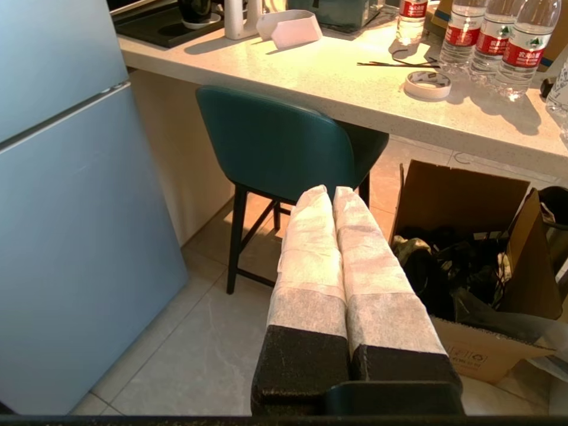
the surface at x=387, y=198 / the surface at x=209, y=396 distance - 118.5cm.
depth reading for the surface at x=4, y=380 - 91.2cm.
farther of the surface at x=168, y=223 and the surface at x=34, y=71 - The surface at x=168, y=223.
measured depth of the surface at x=173, y=22 - 107.5cm.
